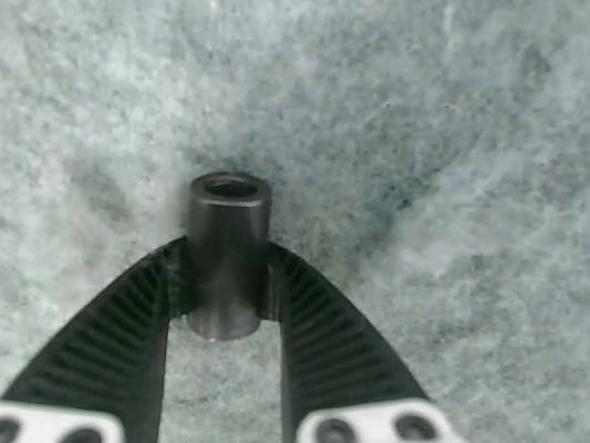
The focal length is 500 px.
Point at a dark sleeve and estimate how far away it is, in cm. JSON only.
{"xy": [229, 208], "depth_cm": 10.2}
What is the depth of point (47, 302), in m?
0.127
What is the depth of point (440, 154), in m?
0.113
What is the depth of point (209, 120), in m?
0.112
